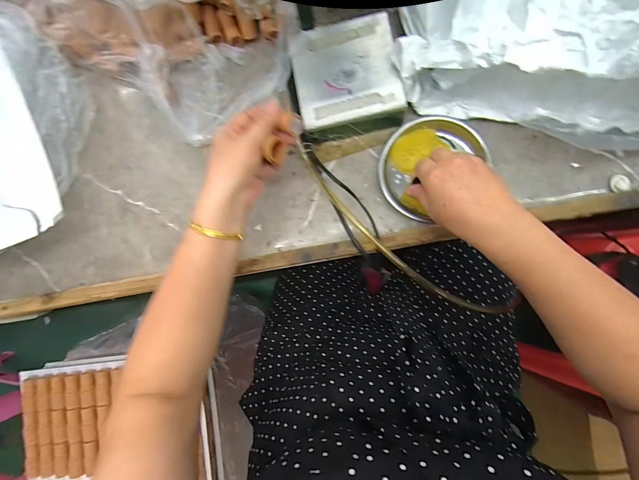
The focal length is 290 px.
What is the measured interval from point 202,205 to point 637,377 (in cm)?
40.0

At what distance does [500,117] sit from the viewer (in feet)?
1.192

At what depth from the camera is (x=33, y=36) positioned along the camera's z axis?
1.260 feet

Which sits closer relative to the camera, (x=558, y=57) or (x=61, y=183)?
(x=558, y=57)

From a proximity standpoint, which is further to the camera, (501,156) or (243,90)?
(243,90)

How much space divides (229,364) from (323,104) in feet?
1.795

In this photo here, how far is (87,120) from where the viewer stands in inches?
15.81

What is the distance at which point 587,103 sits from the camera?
349 mm

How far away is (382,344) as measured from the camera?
0.349 m

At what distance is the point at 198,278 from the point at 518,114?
411mm

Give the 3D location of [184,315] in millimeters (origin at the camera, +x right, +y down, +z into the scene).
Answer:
(-132, 74, 285)

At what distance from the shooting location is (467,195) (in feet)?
0.895

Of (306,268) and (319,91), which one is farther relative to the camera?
(306,268)

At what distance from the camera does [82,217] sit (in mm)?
421

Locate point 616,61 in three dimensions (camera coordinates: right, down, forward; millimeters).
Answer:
(269, -161, 271)

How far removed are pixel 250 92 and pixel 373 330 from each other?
1.199ft

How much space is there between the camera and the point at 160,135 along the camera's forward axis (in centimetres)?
42.2

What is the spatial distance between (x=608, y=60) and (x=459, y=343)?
13.26 inches

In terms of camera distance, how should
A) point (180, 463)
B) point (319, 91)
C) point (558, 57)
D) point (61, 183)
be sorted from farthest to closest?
point (61, 183)
point (319, 91)
point (558, 57)
point (180, 463)

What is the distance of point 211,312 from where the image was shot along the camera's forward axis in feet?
0.986

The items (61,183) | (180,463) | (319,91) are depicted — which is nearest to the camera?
(180,463)

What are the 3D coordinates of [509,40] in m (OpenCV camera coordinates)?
(0.181, -0.190, 0.284)

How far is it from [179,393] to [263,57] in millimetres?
418
